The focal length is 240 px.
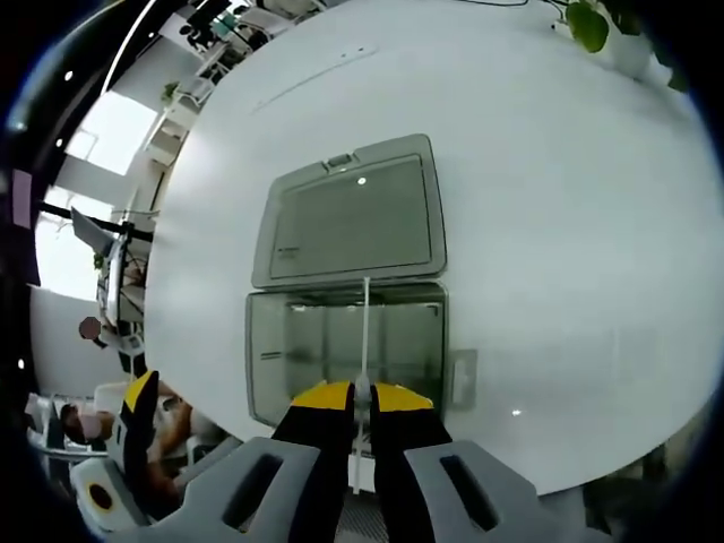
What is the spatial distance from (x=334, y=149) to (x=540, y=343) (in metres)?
0.27

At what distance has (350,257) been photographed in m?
0.17

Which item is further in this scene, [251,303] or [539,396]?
[251,303]

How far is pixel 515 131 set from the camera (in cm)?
15.7

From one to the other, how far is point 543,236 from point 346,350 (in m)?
0.18

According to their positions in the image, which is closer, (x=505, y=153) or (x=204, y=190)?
(x=505, y=153)

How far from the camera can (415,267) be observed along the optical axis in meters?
0.15

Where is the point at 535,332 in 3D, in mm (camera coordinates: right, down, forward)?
(123, 39, 135)

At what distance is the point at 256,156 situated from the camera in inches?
12.25

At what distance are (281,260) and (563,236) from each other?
0.24 metres

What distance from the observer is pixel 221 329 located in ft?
0.91

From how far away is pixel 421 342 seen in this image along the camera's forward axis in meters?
0.17

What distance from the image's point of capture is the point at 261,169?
296 mm

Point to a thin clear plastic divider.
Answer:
[365,328]

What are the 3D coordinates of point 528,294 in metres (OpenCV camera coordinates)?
(0.119, 0.013, 0.142)

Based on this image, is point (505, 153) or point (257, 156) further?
point (257, 156)

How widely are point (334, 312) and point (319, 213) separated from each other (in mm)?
87

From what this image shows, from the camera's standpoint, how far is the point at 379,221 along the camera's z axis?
0.564 ft
